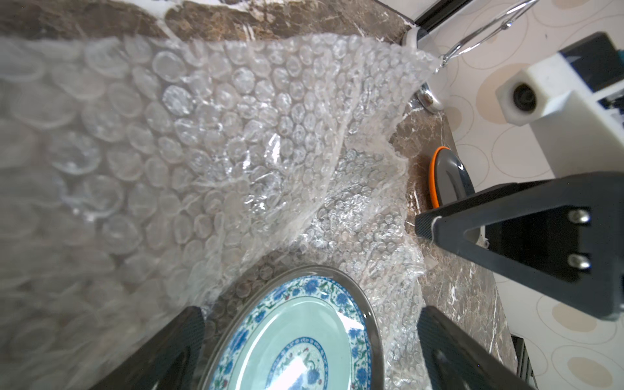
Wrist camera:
fingertips to the plate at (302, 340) along approach axis - 3.7 cm
the plate up/down from approach axis (gripper frame) - down: 7.6 cm
